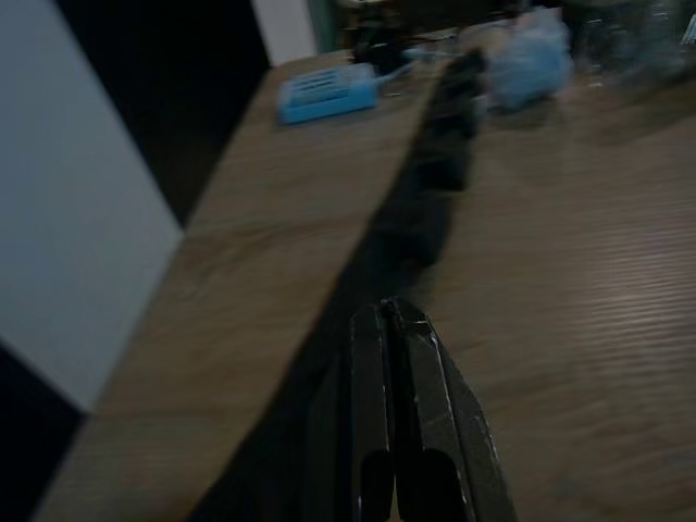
The camera sees point column 421, row 49 at a depth of 0.41 m.
Of point column 394, row 246 and point column 160, row 297, the one farther from the camera is point column 160, row 297.
Out of point column 303, row 208 and point column 295, row 263, the one further from the camera is point column 303, row 208.
The camera sees point column 299, row 227 at a depth of 0.27 m.
From the viewpoint of this photo, point column 419, row 272 is 0.22 m away.
